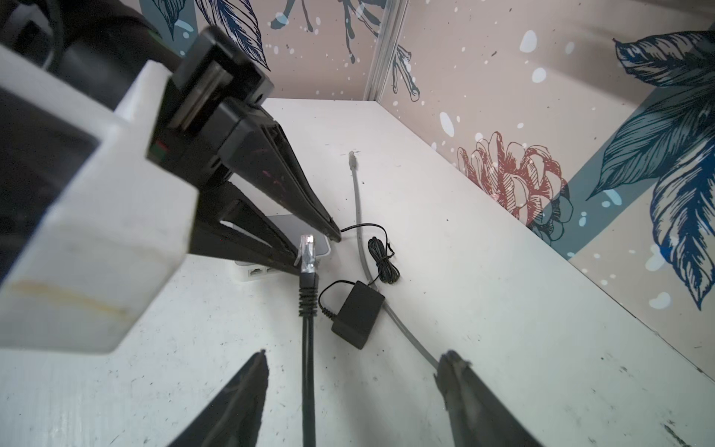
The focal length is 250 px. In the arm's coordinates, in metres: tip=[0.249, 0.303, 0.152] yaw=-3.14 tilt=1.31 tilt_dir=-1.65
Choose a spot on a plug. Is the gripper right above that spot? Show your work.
Plug: pixel (308, 251)
Where the gripper would land: (300, 439)
Error right in the picture ~ -0.023 m (measured in the arm's xy plane; from this camera angle, the point appears right of the landing spot)
Error up in the picture ~ 0.059 m
Picture right, in the arm's axes = (cos(yaw), sin(yaw)) = (cos(-3.14), sin(-3.14)) = (-1.000, -0.002)
Picture up, in the arm's axes = (-sin(yaw), cos(yaw)) = (0.002, -1.000)
Move = error right * picture right + error up * picture up = -0.023 * (-1.000, -0.002) + 0.059 * (0.002, -1.000) = (0.023, -0.059) m
Goal = tip + move = (0.249, 0.303) + (0.023, -0.059) = (0.272, 0.244) m
Distance to move = sqrt(0.023**2 + (-0.059)**2) = 0.063 m
Lined up (within 0.02 m)? 0.063 >= 0.02, so no
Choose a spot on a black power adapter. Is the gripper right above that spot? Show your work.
Black power adapter: pixel (358, 313)
Where the gripper would land: (300, 439)
Error right in the picture ~ 0.038 m
Error up in the picture ~ 0.086 m
Picture right, in the arm's axes = (cos(yaw), sin(yaw)) = (cos(-3.14), sin(-3.14)) = (-1.000, -0.002)
Picture up, in the arm's axes = (-sin(yaw), cos(yaw)) = (0.002, -1.000)
Move = error right * picture right + error up * picture up = 0.038 * (-1.000, -0.002) + 0.086 * (0.002, -1.000) = (-0.038, -0.086) m
Goal = tip + move = (0.249, 0.303) + (-0.038, -0.086) = (0.211, 0.217) m
Distance to move = sqrt((-0.038)**2 + (-0.086)**2) = 0.094 m
Lined up (within 0.02 m)? 0.094 >= 0.02, so no
